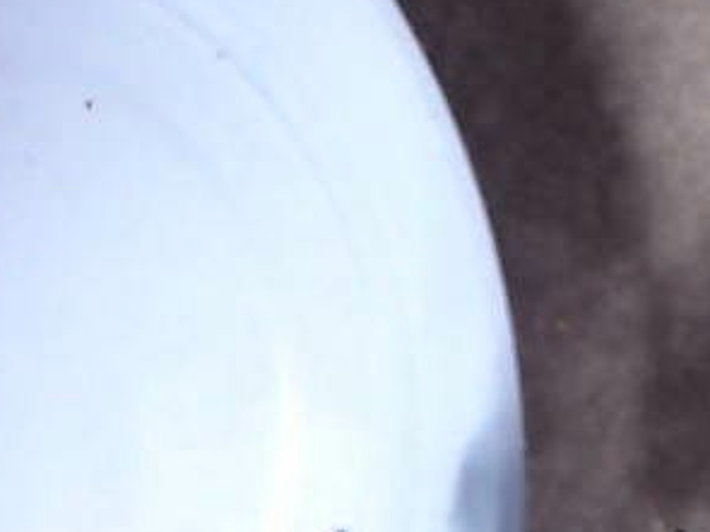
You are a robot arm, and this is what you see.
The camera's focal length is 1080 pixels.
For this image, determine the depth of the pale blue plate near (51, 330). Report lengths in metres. roughly 0.18 metres
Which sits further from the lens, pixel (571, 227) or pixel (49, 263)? pixel (49, 263)
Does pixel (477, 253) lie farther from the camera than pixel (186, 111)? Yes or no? no
